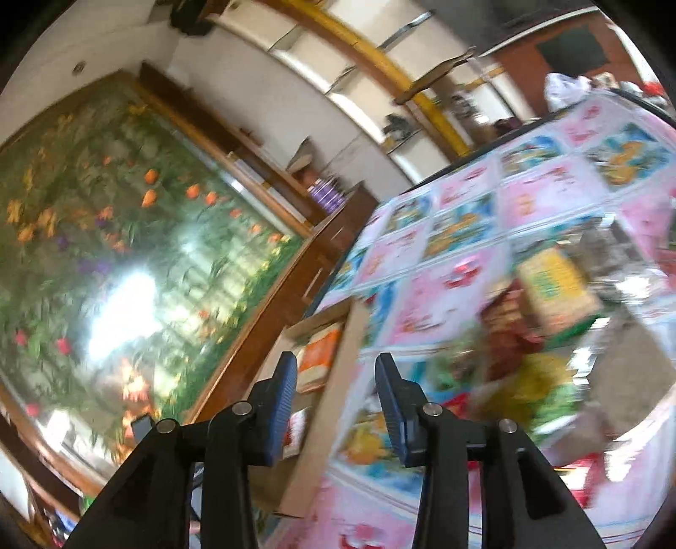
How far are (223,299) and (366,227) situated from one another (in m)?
0.863

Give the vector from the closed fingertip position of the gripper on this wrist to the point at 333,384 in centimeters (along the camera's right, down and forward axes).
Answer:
(-0.1, 6.7, 14.9)

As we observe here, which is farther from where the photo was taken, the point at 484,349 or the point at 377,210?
the point at 377,210

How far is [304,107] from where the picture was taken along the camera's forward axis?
1463 millimetres

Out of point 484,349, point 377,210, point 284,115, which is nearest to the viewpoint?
point 484,349

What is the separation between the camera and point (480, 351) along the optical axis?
0.195 m

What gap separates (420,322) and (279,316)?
1052 mm

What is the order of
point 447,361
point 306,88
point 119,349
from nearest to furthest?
point 447,361, point 119,349, point 306,88

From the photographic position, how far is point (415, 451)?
6.1 cm

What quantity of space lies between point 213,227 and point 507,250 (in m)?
1.370

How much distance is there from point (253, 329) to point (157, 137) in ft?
4.362

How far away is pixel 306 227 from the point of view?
1.556 meters

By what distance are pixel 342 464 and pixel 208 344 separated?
1051 mm

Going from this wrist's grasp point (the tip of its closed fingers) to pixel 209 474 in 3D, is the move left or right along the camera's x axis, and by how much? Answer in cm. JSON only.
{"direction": "left", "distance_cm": 3.1}

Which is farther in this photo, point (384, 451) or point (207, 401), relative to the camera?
point (207, 401)

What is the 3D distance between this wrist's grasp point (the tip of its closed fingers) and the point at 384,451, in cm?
13.4

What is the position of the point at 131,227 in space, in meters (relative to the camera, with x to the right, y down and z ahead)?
(-0.984, -0.313, 0.954)

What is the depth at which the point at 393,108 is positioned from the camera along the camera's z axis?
48.15 inches

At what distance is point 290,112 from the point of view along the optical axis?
1.523 metres

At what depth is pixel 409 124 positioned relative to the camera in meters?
1.222

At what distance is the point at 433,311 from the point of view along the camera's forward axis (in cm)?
28.2

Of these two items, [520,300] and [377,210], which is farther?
[377,210]

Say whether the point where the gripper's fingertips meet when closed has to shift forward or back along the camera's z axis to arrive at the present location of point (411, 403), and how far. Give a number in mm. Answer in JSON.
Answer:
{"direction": "back", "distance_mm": 48}

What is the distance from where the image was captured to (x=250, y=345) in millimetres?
1137

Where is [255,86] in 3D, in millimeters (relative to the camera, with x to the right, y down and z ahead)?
(-573, -1510, 1407)

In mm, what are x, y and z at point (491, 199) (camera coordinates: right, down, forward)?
(242, -140, 326)

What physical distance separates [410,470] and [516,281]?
17.7cm
